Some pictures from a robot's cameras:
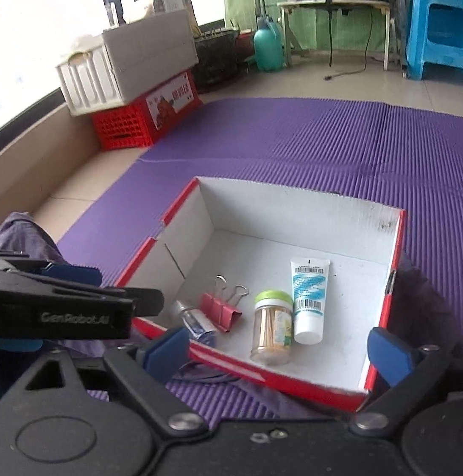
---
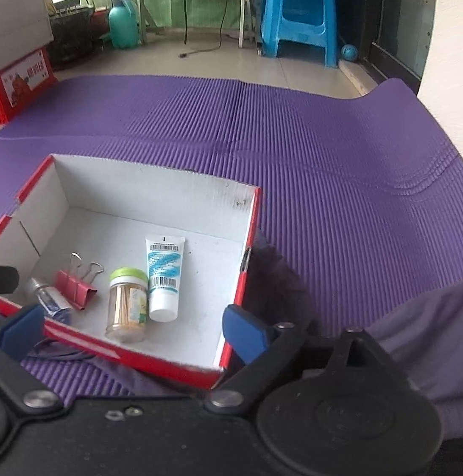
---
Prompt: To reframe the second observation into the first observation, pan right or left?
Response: left

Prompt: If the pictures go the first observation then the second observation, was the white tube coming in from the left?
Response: no

